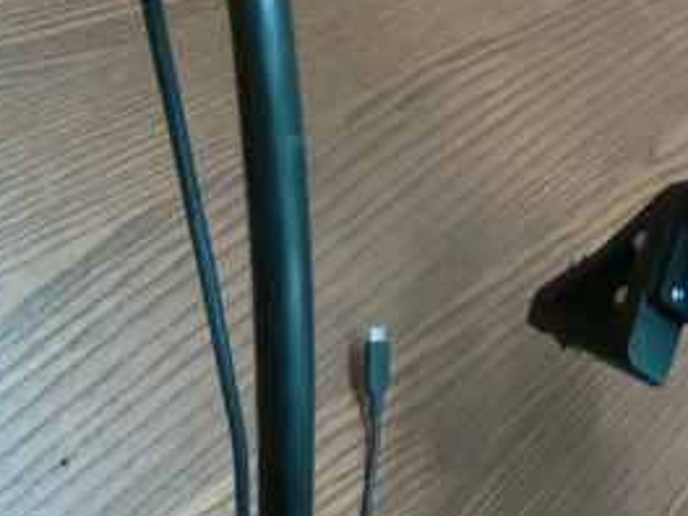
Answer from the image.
Operator: Is it the case that point [639, 400] lies farther from the camera than point [50, 56]?
1) Yes 2) No
Robot: 1)
Operator: Is it the case that point [663, 6] lies farther from the camera than point [115, 84]?
1) Yes 2) No
Robot: 1)
Operator: Is it the case that point [100, 105] lies farther from the camera than point [329, 121]?
1) Yes 2) No
Robot: 2)
Operator: Can you estimate how far point [663, 6] is from point [639, 400]?
1) 0.601 meters 2) 0.321 meters
Robot: 2)
Operator: Tell me how far into the scene point [53, 3] sits, measured from the camera.
1) 0.399 meters 2) 0.253 meters
Robot: 1)
Operator: Checking: how far is point [329, 121] from point [100, 105]?
1) 0.085 meters 2) 0.185 meters 3) 0.125 meters 4) 0.057 meters
Robot: 3)
